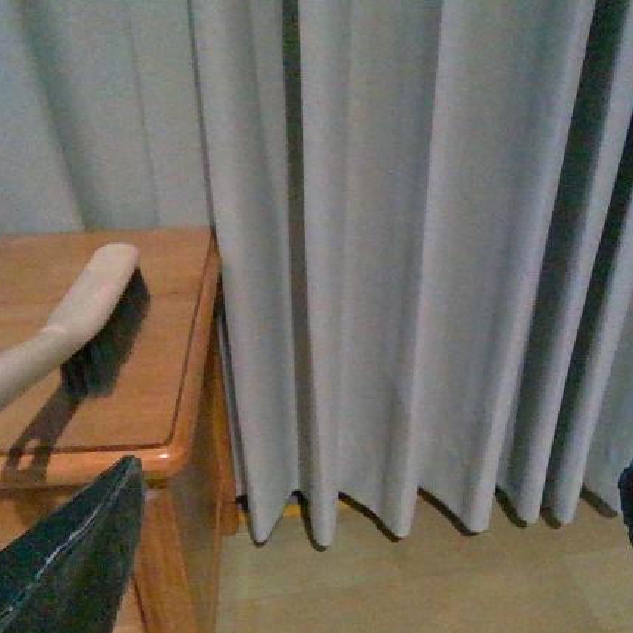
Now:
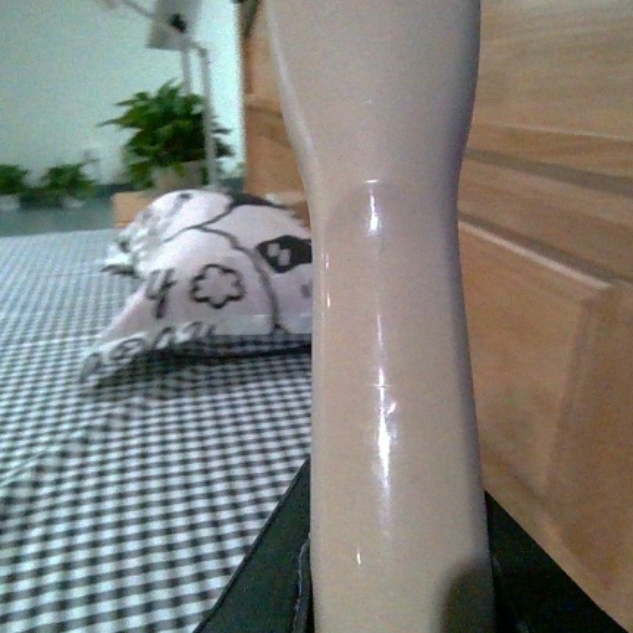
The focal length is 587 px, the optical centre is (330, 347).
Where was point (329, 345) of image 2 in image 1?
moved
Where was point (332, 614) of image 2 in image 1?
moved
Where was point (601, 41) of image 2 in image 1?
out of view
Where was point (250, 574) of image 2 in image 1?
on the gripper
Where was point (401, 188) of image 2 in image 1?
moved
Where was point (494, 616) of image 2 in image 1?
on the gripper
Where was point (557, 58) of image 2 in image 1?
out of view
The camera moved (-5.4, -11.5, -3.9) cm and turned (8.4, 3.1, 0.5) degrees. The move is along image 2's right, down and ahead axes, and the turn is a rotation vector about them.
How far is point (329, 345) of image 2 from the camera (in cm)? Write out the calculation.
Same point in image 1: it moved, so can't triangulate
Depth by eye ≈ 8.6 cm
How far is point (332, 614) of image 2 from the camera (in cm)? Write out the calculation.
Same point in image 1: it moved, so can't triangulate
Depth by eye ≈ 7.0 cm
